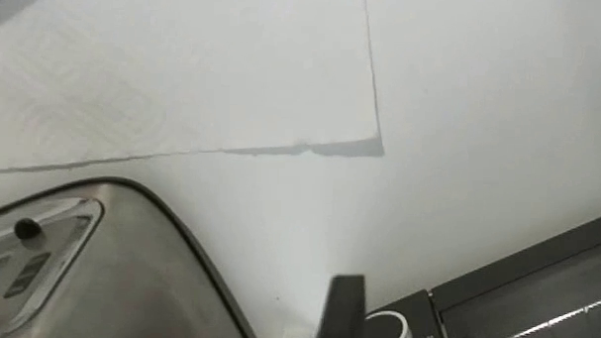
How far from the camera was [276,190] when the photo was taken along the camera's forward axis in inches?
19.23

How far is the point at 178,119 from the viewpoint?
0.475 meters

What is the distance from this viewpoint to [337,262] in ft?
1.637

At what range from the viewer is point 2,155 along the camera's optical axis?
486 millimetres

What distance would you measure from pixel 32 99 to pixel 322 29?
0.181m

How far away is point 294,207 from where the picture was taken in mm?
492

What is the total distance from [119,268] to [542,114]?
27.5cm

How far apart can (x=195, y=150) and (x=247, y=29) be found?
0.084 m

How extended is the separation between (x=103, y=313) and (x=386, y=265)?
198 mm

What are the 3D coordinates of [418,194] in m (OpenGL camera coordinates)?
(0.079, -0.017, -0.484)

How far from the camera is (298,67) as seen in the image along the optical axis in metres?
0.461

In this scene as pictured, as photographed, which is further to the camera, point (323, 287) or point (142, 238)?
point (323, 287)

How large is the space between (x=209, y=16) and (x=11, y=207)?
0.174 m

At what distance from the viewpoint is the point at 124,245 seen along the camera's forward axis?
0.421 meters

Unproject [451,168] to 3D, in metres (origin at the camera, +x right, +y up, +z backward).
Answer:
(0.101, 0.001, -0.477)

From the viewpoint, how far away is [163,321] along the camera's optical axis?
16.03 inches

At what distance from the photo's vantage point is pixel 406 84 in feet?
1.515

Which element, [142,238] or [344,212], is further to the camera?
[344,212]

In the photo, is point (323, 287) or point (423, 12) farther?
point (323, 287)

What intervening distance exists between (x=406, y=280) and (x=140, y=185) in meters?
0.187

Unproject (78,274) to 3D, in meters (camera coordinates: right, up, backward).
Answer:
(-0.111, -0.054, -0.385)
